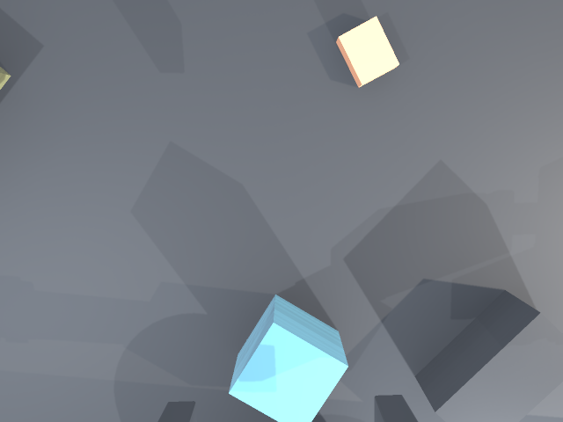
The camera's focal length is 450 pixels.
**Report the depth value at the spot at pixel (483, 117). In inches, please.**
8.1 in.

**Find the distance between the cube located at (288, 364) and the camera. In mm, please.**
185 mm.

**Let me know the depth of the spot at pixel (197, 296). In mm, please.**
220 mm.

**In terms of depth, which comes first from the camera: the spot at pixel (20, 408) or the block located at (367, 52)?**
The block located at (367, 52).

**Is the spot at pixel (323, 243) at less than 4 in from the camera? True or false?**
False.

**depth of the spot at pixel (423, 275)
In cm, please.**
21.7 cm.

